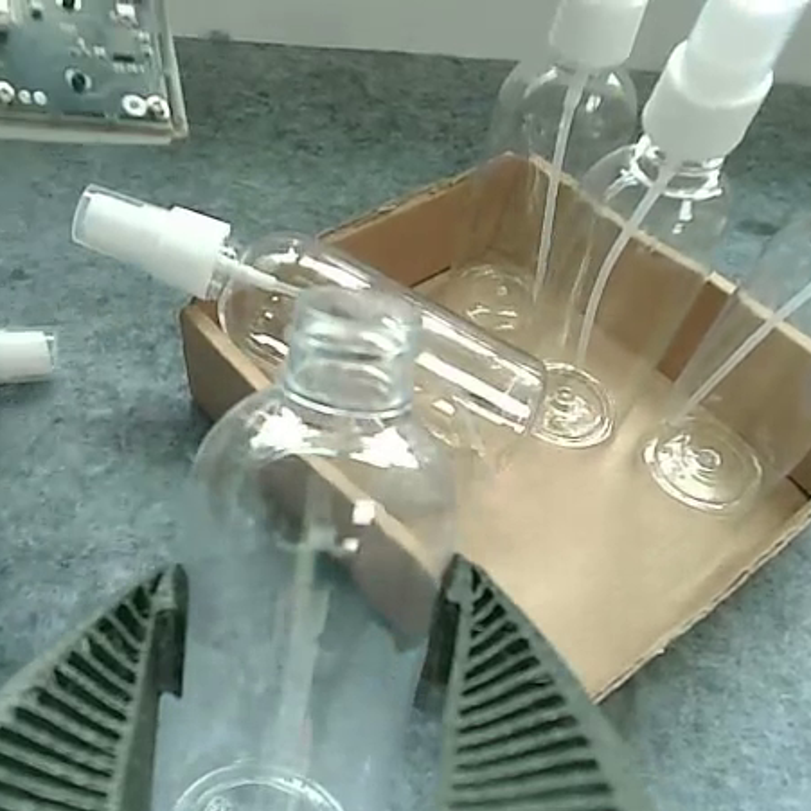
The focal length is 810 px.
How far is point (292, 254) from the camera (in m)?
0.24
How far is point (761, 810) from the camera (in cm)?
20.6
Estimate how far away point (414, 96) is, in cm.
40.4
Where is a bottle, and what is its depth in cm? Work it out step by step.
Location: (317, 543)
Edges: (183, 568), (437, 594)
Size in the image = sqrt((437 - 183)^2 + (594 - 568)^2) = 255 px
Actual size ≈ 3.9 cm
Depth = focal length * actual size / size in the image = 810 * 3.9 / 255 = 12.4 cm
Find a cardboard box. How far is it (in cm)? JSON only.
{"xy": [614, 567], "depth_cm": 24.6}
